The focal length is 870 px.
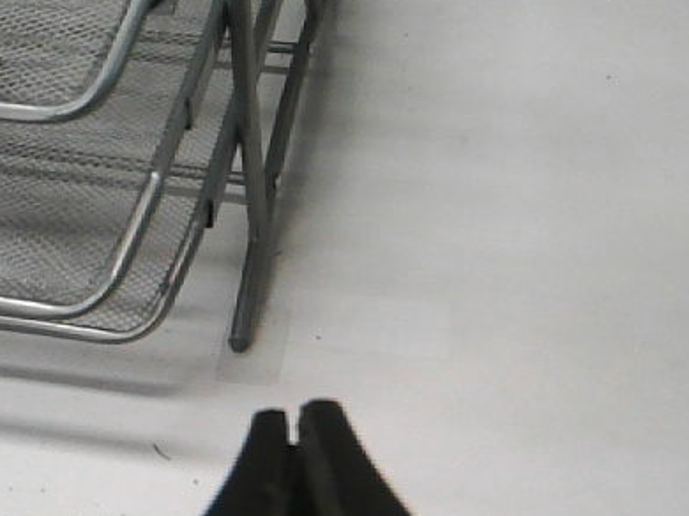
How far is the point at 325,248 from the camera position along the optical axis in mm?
429

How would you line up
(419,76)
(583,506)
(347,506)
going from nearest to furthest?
(347,506), (583,506), (419,76)

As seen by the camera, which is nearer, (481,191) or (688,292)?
(688,292)

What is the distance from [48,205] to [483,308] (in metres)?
0.22

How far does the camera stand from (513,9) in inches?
20.69

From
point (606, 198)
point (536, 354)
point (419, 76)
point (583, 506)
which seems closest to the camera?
point (583, 506)

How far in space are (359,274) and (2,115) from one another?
19.8 cm

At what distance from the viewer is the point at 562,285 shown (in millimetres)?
416

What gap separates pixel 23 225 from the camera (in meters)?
0.43

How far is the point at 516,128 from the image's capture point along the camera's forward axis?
1.551ft

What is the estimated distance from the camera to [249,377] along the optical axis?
0.39 m

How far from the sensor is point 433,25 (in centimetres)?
51.9

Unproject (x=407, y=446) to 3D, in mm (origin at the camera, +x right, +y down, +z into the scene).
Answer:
(26, 79, 371)

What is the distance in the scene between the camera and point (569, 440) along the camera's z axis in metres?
0.37

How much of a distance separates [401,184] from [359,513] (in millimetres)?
374

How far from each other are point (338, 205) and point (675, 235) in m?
0.16

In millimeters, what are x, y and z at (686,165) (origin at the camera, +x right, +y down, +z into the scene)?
(173, -47, 456)

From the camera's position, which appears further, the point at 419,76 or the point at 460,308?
the point at 419,76

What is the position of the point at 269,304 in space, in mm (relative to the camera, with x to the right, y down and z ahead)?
(-36, 22, 411)

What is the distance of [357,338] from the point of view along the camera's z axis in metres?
0.40

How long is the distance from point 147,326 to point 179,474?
6.6 centimetres

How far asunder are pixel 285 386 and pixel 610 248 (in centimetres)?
17.0

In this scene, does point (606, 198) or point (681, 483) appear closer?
point (681, 483)
